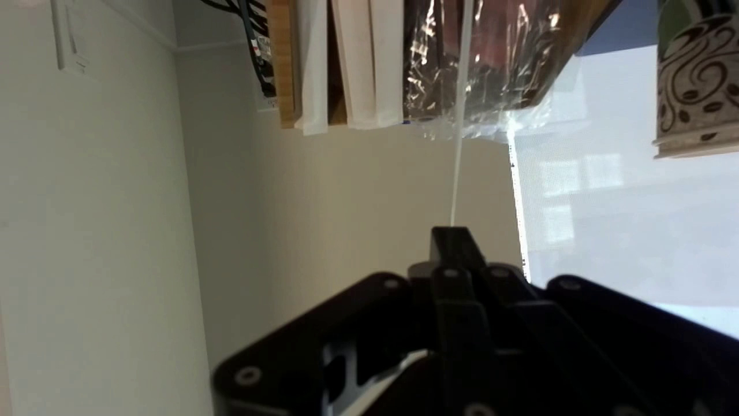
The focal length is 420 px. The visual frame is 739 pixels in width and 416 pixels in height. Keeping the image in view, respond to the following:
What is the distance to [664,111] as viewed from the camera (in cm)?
26.1

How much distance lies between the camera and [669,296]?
87.0cm

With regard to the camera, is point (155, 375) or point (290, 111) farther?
point (155, 375)

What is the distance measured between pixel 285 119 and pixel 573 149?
806 mm

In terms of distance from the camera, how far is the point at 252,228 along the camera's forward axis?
0.839 metres

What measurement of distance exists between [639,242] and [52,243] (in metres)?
1.005

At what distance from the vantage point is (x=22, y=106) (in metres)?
0.482

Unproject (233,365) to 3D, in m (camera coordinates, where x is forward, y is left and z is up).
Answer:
(0.088, 0.029, -0.032)

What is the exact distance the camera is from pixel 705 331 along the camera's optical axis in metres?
0.101

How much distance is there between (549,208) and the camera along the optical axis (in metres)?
0.888

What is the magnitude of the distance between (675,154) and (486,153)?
1.935 feet

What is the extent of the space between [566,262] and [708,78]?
0.712 meters

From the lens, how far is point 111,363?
576 millimetres

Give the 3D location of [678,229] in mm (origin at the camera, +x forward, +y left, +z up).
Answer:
(866, -623, -41)

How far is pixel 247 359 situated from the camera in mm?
89

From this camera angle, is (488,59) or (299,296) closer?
(488,59)

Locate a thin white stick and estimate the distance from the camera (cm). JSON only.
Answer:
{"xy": [461, 127], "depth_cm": 26.1}

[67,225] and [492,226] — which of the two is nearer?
[67,225]
